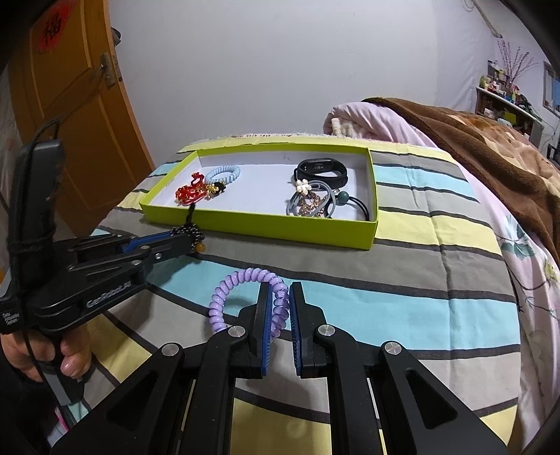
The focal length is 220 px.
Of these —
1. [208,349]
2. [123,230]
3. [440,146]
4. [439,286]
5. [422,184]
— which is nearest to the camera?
[208,349]

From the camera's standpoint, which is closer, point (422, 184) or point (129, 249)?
point (129, 249)

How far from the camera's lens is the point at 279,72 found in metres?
0.962

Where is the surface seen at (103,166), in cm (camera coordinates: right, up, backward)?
(-94.7, 37.5, -83.8)

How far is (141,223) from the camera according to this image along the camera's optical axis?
0.259 m

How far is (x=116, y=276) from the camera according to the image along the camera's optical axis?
3.81 inches

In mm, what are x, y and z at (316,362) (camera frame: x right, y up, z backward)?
(13, -44, -65)

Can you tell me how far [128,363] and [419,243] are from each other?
28.6cm

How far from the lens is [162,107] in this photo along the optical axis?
3.238 ft

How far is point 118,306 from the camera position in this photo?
17.0 cm

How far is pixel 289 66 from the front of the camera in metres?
0.940

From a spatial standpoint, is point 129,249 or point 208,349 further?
point 129,249

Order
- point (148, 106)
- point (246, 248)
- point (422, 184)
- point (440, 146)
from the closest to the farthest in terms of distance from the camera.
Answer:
point (246, 248), point (422, 184), point (440, 146), point (148, 106)

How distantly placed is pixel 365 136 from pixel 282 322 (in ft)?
1.862

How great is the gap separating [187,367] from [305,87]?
4.446 ft

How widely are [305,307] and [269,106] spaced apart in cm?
128.1

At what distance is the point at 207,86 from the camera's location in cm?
95.7

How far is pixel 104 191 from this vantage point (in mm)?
950

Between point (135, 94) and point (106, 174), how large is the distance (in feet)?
1.700

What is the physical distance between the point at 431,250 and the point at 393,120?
43.8 cm

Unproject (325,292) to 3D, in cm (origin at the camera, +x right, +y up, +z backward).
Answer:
(3.7, -4.4, -15.9)

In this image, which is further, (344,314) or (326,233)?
(326,233)

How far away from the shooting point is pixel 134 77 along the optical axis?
0.793 metres
